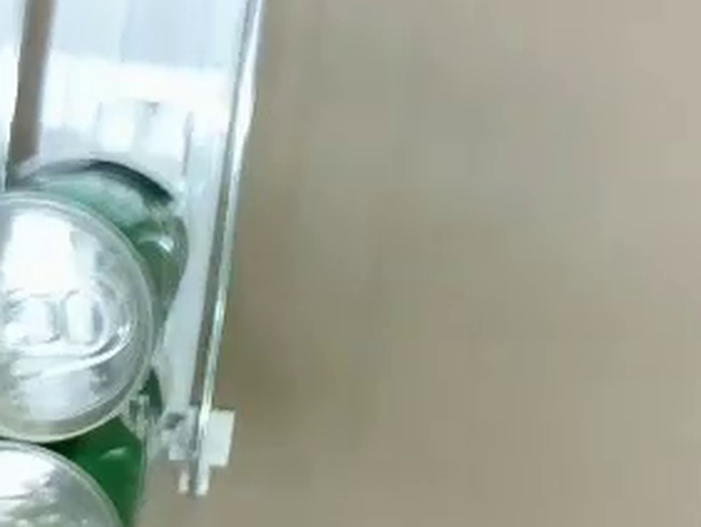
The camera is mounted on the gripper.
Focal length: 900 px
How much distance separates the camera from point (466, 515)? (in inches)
approximately 13.5 in
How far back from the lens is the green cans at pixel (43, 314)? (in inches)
approximately 6.7 in
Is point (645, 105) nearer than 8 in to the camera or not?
no
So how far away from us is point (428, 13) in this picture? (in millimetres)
approximately 308 mm
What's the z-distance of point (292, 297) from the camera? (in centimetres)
approximately 32.1 cm
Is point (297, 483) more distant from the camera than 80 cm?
no
